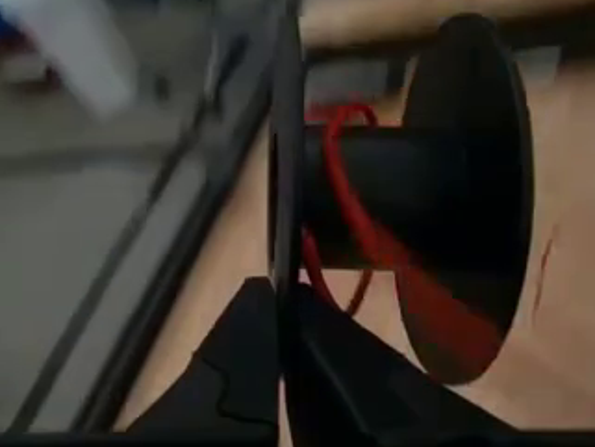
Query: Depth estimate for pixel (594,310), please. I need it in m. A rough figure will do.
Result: 0.34 metres.
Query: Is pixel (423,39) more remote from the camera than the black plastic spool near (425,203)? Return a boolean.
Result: True
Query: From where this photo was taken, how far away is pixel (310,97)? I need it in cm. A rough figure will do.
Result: 53 centimetres.
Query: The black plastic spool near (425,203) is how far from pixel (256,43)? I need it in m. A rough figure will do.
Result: 2.26 metres.
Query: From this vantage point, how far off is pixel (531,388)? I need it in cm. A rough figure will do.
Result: 32 centimetres.
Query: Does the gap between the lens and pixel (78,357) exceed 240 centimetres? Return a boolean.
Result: False
